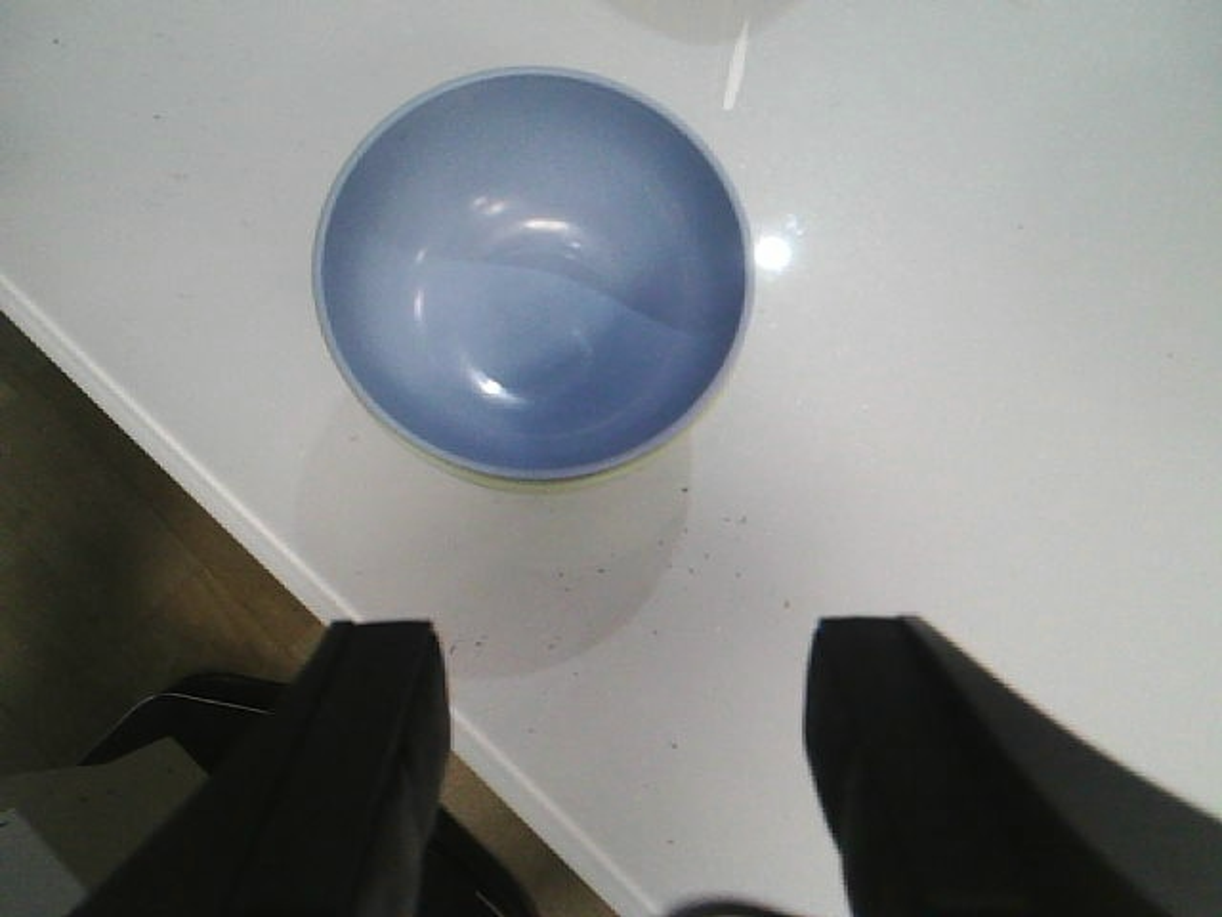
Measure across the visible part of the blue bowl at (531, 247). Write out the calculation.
Actual size ≈ 13.3 cm
Edge pixels: (316, 275), (747, 275)
Size in the image = 747 − 316 = 431 px
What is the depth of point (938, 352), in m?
0.360
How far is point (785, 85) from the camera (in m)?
0.401
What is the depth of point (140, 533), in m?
1.019
